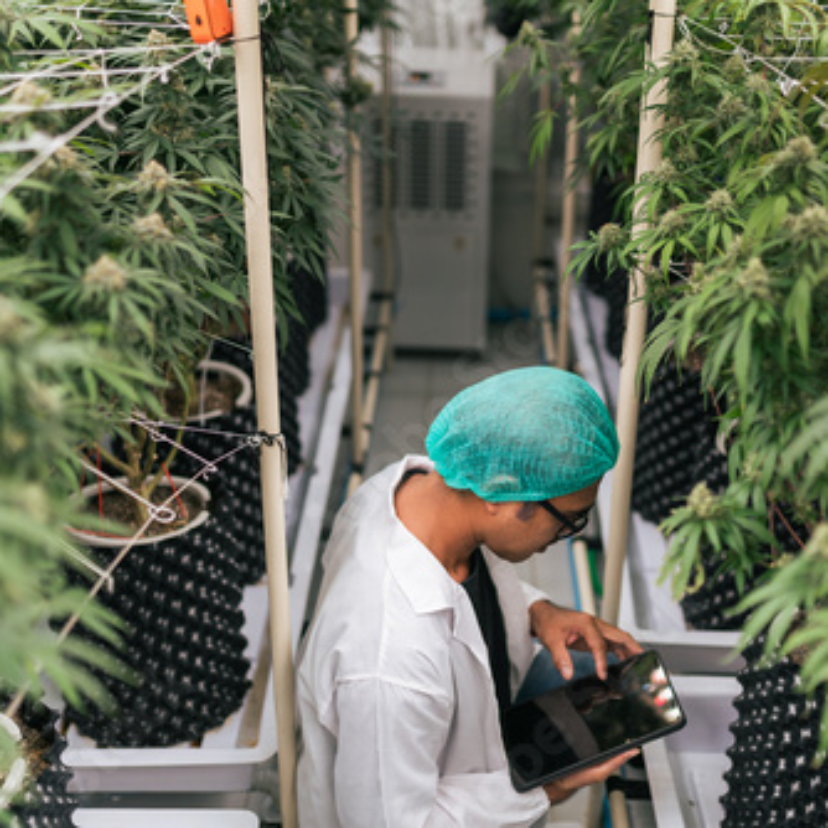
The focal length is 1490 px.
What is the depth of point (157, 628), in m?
2.370
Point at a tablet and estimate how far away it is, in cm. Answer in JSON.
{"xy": [591, 720], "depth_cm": 234.9}
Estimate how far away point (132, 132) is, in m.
2.146
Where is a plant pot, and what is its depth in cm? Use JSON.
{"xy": [169, 635], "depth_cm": 239.0}
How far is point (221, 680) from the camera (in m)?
2.493
